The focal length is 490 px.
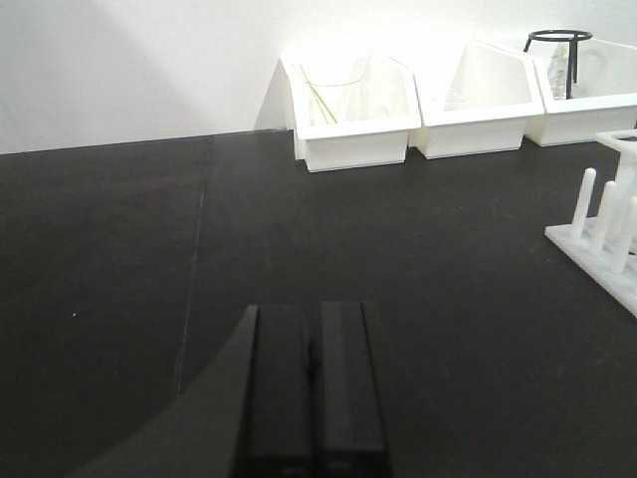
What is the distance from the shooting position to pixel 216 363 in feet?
0.299

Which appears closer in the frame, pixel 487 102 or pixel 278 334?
pixel 278 334

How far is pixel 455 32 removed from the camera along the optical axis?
0.796 metres

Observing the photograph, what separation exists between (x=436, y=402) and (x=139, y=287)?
0.889 feet

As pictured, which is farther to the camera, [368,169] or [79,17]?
[79,17]

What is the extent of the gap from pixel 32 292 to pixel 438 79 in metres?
0.666

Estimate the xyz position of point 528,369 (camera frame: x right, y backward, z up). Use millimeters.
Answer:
(146, -327, -101)

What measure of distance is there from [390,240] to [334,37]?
0.425m

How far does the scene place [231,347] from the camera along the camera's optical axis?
0.096 metres

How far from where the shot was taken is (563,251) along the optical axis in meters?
0.445

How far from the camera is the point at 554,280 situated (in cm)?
41.0

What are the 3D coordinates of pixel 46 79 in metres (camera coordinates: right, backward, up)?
(-0.396, -0.748, 0.210)

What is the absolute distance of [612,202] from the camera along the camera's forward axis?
0.401m

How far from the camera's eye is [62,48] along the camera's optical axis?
0.731 meters

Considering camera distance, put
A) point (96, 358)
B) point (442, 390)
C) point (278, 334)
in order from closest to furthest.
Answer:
point (278, 334) < point (442, 390) < point (96, 358)

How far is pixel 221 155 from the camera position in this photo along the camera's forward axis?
0.725 metres

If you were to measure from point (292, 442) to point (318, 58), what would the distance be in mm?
757

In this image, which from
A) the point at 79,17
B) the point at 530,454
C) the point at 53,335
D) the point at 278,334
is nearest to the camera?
the point at 278,334

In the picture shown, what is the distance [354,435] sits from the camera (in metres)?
0.073

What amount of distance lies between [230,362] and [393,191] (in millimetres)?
505

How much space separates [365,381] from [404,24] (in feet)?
2.571

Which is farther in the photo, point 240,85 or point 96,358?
point 240,85

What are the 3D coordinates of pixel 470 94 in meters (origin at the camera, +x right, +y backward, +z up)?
(0.258, -0.778, 0.196)
